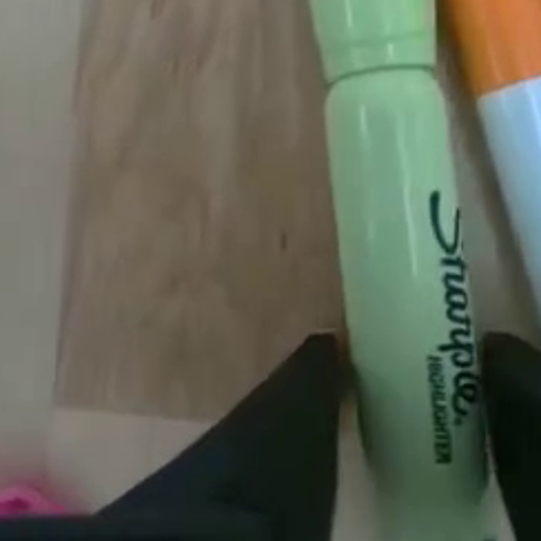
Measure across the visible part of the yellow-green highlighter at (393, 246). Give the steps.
Real span ≈ 1.6 cm
Opposite edges: (340, 253), (461, 239)
Apparent span = √((461 − 340)² + (253 − 239)²) = 122 px
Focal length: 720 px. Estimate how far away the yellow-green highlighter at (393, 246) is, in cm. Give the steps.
Distance = focal length × real span / apparent span = 720 × 1.6 / 122 = 9.4 cm
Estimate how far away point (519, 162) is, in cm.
9.9
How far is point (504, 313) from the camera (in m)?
0.107
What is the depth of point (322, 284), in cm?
10.8
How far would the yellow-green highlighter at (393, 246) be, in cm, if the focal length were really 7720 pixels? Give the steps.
Distance = focal length × real span / apparent span = 7720 × 1.6 / 122 = 101.2 cm
